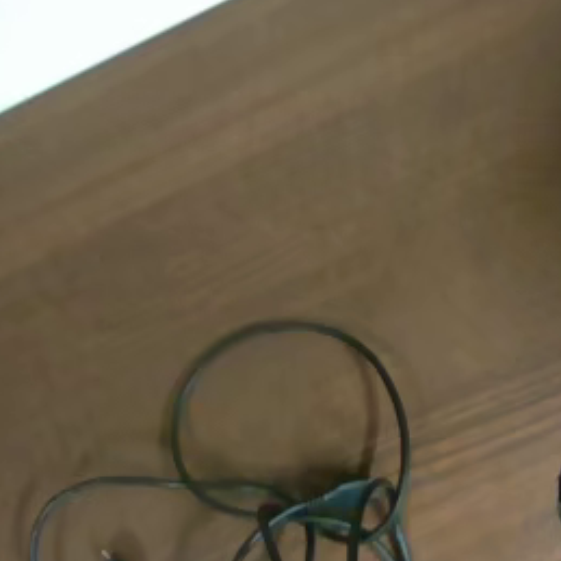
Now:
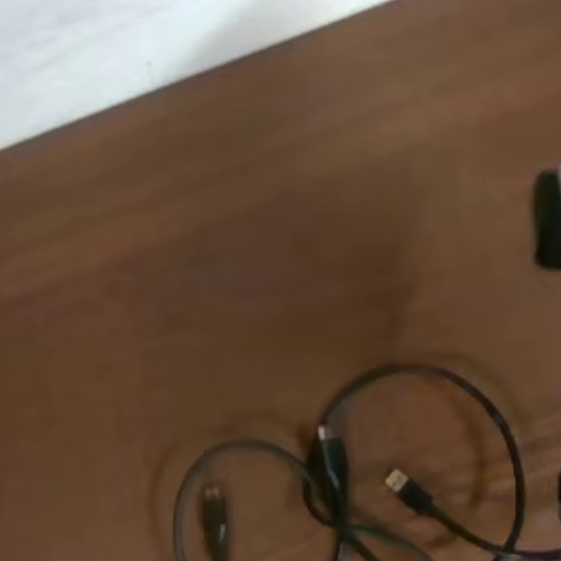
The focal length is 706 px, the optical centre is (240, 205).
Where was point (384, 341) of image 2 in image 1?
[316, 323]
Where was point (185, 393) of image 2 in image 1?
[119, 391]
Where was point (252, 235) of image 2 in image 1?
[179, 221]
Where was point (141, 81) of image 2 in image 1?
[58, 67]
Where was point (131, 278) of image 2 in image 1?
[60, 276]
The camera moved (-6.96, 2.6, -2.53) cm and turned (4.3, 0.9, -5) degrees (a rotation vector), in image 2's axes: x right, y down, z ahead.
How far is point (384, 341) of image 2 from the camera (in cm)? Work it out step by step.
Match in image 1: (316, 323)
Lens distortion: small
With the camera's turn undone = (316, 323) rotated by (-4.3, -0.9, 5) degrees = (293, 384)
Shift in x = 293 - 384 = -91 px
Pixels from centre = 293 - 240 = 53 px
Depth = (focal length * move right - pixels from centre * move ahead) / shift = (706 * (-6.96) - 53 * (-2.53)) / (-91) = (-4913.76 - (-134.09)) / (-91) = -4779.67 / (-91) = 52.5 cm
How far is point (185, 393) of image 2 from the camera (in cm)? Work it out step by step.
Match in image 1: (119, 391)
Lens distortion: small
With the camera's turn undone = (119, 391) rotated by (-4.3, -0.9, 5) degrees = (86, 437)
Shift in x = 86 - 185 = -99 px
Pixels from centre = 86 - 240 = -154 px
Depth = (focal length * move right - pixels from centre * move ahead) / shift = (706 * (-6.96) - (-154) * (-2.53)) / (-99) = (-4913.76 - 389.62) / (-99) = -5303.38 / (-99) = 53.6 cm
